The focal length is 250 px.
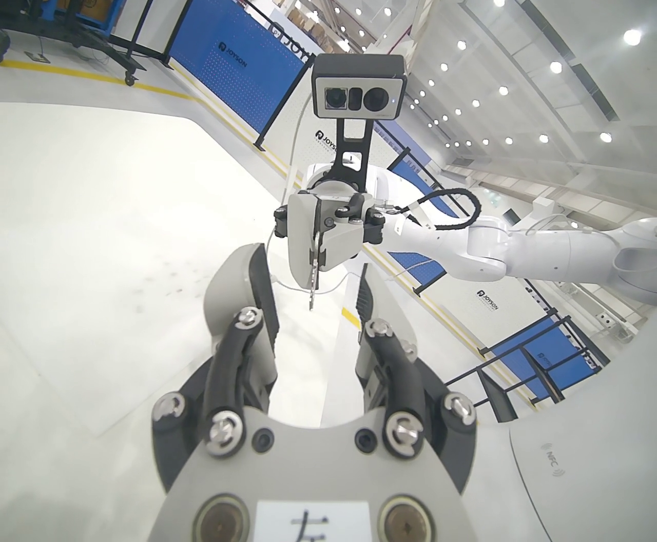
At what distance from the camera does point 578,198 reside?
14.172 feet

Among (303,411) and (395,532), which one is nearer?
(395,532)

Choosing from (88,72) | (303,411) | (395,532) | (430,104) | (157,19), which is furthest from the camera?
(430,104)

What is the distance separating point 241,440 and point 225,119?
3.682 metres

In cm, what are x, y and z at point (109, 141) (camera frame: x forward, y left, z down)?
(36.1, 32.8, -20.3)

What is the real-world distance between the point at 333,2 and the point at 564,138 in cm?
601.6

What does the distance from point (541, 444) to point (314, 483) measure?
1.301 feet

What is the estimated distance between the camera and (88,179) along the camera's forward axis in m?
0.295

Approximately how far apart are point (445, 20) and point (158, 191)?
7.174m

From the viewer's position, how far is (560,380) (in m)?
3.747

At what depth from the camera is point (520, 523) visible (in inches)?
9.60

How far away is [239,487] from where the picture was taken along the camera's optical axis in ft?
0.178

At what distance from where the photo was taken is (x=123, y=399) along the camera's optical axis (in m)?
0.199

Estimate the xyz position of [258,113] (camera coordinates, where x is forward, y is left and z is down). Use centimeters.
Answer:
(286.9, 72.0, -188.3)

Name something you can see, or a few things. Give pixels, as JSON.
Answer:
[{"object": "thin metal key", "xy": [313, 283]}]

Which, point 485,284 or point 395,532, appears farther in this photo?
point 485,284

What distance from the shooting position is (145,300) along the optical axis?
262mm

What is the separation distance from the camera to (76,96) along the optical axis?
1.380 m
